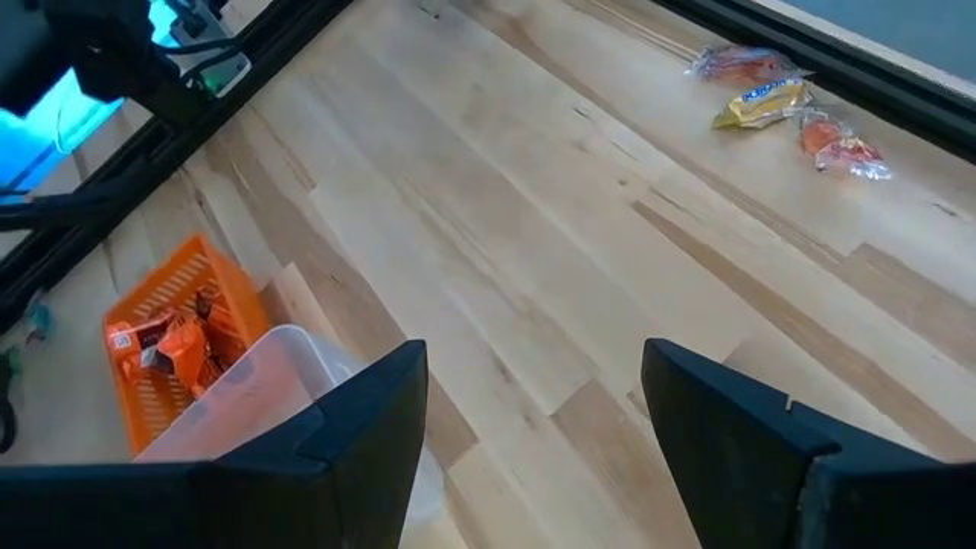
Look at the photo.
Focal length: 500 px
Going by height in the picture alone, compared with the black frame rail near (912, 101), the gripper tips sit lower.
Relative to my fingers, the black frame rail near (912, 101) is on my right.
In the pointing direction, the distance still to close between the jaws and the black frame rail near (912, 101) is 20.8 cm.
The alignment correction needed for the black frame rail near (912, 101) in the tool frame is 22.9 cm to the right and 5.1 cm up.
